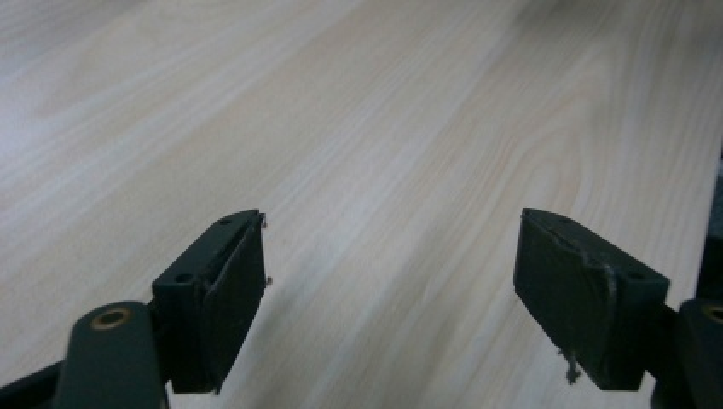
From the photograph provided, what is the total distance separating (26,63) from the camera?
16.1 centimetres

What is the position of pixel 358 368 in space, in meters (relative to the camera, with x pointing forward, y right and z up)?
(0.110, -0.001, -0.049)

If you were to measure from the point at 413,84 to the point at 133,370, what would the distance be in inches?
6.33

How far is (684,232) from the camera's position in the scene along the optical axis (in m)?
0.147

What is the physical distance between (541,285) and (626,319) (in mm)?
22

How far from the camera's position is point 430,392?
10.8cm

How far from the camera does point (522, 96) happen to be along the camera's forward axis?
0.591 ft

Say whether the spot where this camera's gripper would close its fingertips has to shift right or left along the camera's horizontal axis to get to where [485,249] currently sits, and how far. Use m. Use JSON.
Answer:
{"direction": "right", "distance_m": 0.035}

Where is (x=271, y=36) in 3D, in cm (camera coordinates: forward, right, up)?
(18.6, -4.5, 8.5)

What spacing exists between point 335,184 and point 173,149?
65 mm

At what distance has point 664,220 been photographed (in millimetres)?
149

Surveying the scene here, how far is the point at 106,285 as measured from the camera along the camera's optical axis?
0.378 feet

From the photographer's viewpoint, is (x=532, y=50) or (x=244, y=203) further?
(x=532, y=50)

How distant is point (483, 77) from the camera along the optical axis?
185mm

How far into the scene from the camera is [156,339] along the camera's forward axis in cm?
6.0

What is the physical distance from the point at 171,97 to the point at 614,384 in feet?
0.577

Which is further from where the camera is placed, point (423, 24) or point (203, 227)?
point (423, 24)

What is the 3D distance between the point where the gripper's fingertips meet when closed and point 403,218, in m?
0.025

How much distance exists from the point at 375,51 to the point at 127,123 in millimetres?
118

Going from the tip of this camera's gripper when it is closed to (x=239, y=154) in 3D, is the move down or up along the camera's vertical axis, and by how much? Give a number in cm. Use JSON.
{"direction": "up", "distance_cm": 2.8}

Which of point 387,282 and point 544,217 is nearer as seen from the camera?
point 544,217

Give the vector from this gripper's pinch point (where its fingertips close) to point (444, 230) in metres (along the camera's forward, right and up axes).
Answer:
(0.023, 0.021, -0.002)

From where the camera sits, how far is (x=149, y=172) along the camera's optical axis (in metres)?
0.138

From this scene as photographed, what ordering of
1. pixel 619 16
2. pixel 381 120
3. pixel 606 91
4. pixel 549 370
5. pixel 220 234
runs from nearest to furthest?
1. pixel 220 234
2. pixel 549 370
3. pixel 381 120
4. pixel 606 91
5. pixel 619 16

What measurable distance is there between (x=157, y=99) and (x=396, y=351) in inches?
5.51

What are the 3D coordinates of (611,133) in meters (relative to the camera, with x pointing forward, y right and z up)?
(0.172, 0.117, 0.033)

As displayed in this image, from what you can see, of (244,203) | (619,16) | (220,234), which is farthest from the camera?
(619,16)
